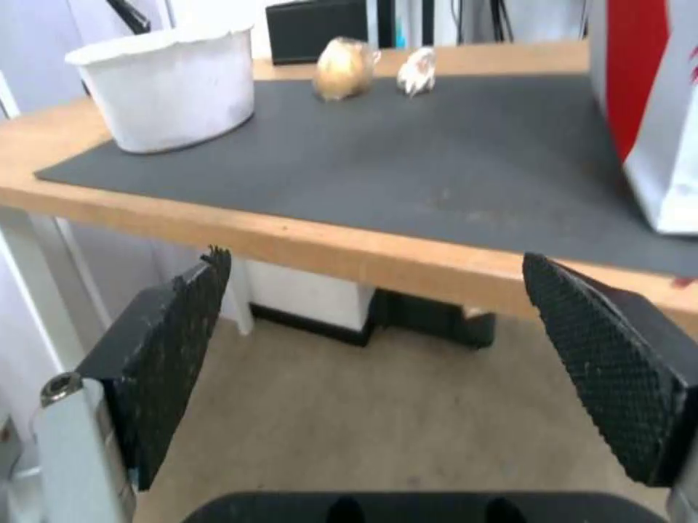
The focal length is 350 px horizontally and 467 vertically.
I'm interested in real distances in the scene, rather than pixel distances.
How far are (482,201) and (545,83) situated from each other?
1.014ft

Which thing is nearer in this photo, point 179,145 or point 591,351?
point 591,351

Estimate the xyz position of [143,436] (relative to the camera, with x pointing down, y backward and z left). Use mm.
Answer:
(29, -76, 45)

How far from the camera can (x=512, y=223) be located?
257 millimetres

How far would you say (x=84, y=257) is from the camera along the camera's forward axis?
1081 millimetres

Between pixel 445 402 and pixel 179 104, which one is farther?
pixel 445 402

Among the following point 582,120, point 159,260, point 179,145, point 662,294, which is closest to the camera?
point 662,294

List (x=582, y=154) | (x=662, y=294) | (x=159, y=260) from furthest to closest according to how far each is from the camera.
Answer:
(x=159, y=260) > (x=582, y=154) > (x=662, y=294)

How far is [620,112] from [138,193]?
45.2 centimetres

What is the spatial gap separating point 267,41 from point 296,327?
0.787 m

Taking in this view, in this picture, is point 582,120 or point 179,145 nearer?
point 582,120

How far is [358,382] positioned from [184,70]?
0.934 meters

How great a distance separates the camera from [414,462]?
0.970 metres

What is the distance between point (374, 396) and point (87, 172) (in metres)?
0.897

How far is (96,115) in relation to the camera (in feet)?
2.196

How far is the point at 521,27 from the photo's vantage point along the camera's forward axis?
2649 millimetres

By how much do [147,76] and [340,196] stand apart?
0.843 feet

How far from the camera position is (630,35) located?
23.7 cm

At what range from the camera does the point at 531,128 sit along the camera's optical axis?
379 mm

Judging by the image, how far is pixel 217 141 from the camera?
0.473 metres

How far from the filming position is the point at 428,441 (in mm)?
1004

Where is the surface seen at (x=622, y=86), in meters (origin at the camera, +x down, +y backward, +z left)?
(-0.092, -0.249, -0.194)

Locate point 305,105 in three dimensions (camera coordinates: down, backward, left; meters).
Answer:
(-0.179, -0.548, 0.070)
